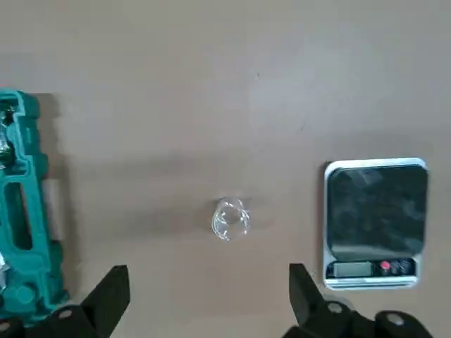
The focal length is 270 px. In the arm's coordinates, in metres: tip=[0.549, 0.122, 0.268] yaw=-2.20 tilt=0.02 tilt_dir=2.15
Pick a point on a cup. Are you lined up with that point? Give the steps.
Cup: pixel (230, 219)
Spot straight below the gripper: (222, 182)
Gap right in the picture ≈ 0.011 m
Gap up in the picture ≈ -0.056 m
Picture right, in the arm's axes = (cos(yaw), sin(yaw)) = (cos(-2.20), sin(-2.20)) = (-0.589, -0.808)
Picture up, in the arm's axes = (-sin(yaw), cos(yaw)) = (0.808, -0.589)
Move = gap right × picture right + gap up × picture up = 0.011 × (-0.589, -0.808) + (-0.056) × (0.808, -0.589) = (-0.052, 0.024) m
New position = tip + move = (0.549, 0.122) + (-0.052, 0.024) = (0.497, 0.146) m
Distance to move = √((-0.052)² + 0.024²) = 0.057 m
Lined up (within 0.02 m)? 0.057 ≥ 0.02, so no
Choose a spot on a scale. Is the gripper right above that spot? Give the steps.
Scale: pixel (375, 222)
Spot straight below the gripper: (222, 182)
Gap right in the picture ≈ 0.220 m
Gap up in the picture ≈ -0.055 m
Picture right, in the arm's axes = (cos(yaw), sin(yaw)) = (cos(-2.20), sin(-2.20)) = (-0.589, -0.808)
Picture up, in the arm's axes = (-sin(yaw), cos(yaw)) = (0.808, -0.589)
Move = gap right × picture right + gap up × picture up = 0.220 × (-0.589, -0.808) + (-0.055) × (0.808, -0.589) = (-0.174, -0.145) m
New position = tip + move = (0.549, 0.122) + (-0.174, -0.145) = (0.375, -0.023) m
Distance to move = √((-0.174)² + (-0.145)²) = 0.226 m
Lined up (within 0.02 m)? 0.226 ≥ 0.02, so no
